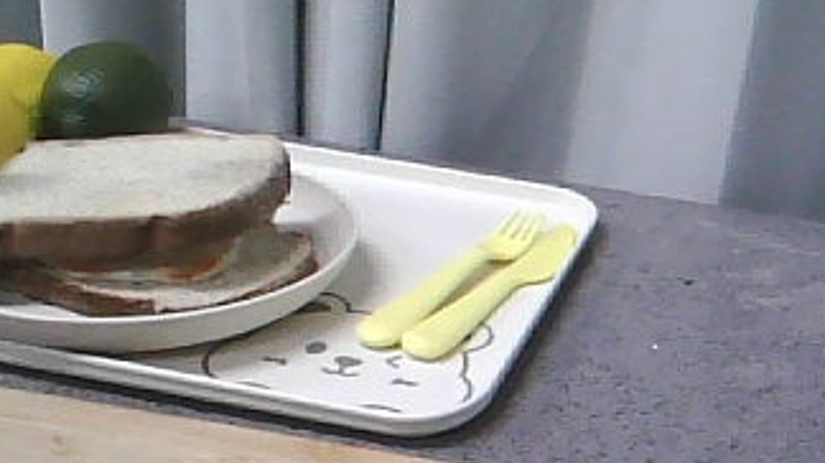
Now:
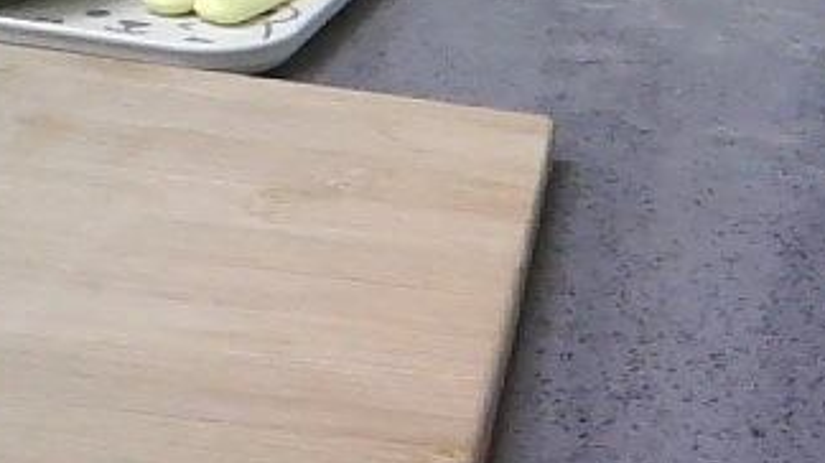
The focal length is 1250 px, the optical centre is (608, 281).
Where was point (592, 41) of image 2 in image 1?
[766, 358]
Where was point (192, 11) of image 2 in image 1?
[399, 344]
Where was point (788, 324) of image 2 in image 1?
out of view
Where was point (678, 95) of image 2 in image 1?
out of view
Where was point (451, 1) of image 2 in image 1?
[634, 302]
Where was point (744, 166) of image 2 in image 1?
out of view
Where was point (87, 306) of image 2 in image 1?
out of view
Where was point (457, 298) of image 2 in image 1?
out of view
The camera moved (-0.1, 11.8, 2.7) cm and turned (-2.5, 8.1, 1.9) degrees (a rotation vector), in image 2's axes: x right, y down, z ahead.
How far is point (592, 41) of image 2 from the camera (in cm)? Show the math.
Same point in image 1: (766, 358)
Lens distortion: small
With the camera's turn undone = (766, 358) rotated by (2.5, -8.1, -1.9) degrees = (590, 301)
Disparity in y = 301 - 41 = 260 px
Pixels from centre = 301 - 281 = 20 px
Depth = (focal length * move down - pixels from centre * move ahead) / disparity = (1250 * 11.8 - 20 * 2.7) / 260 = (14750 - 54) / 260 = 14696 / 260 = 56.5 cm
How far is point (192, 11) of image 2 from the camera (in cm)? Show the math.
Same point in image 1: (399, 344)
Lens distortion: small
With the camera's turn undone = (399, 344) rotated by (2.5, -8.1, -1.9) degrees = (214, 301)
Disparity in y = 301 - 11 = 290 px
Pixels from centre = 301 - 281 = 20 px
Depth = (focal length * move down - pixels from centre * move ahead) / disparity = (1250 * 11.8 - 20 * 2.7) / 290 = (14750 - 54) / 290 = 14696 / 290 = 50.7 cm
